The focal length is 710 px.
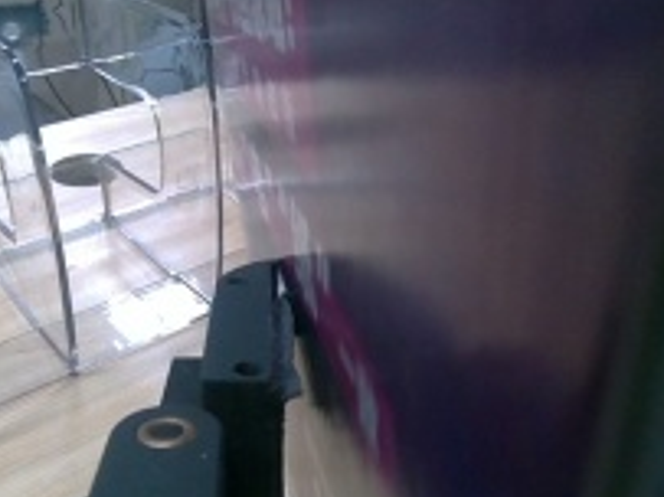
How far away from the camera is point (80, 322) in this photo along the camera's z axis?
346mm

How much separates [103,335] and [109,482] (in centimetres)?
29.0

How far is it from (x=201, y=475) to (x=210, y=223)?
0.376 meters

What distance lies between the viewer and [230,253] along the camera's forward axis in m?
0.412

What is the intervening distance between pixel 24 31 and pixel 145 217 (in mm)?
128

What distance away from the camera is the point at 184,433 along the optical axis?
0.075 metres

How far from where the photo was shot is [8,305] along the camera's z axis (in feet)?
1.151

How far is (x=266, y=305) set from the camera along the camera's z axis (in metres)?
0.105

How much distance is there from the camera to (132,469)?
0.068 m

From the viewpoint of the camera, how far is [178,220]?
1.429ft

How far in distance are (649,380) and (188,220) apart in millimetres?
413

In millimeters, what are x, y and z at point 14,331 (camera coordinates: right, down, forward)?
(-156, 41, 334)

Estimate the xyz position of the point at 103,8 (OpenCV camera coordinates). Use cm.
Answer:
(-12.3, -12.9, 37.7)

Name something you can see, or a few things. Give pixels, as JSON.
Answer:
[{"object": "blurred magazine", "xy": [485, 295]}]

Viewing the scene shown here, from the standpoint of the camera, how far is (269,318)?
3.93 inches
